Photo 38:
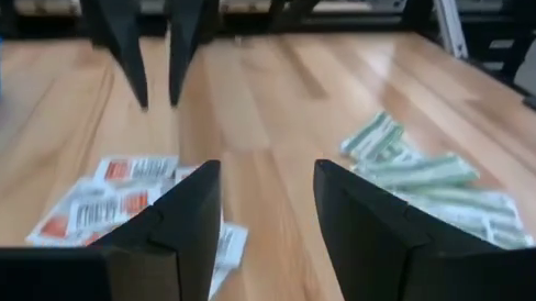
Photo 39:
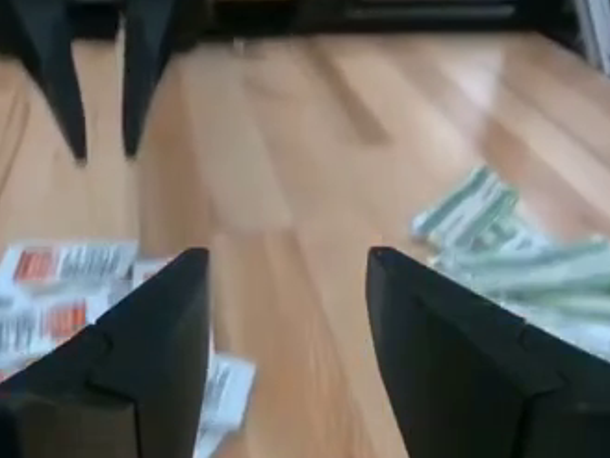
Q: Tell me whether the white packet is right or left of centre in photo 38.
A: left
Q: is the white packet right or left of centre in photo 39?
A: left
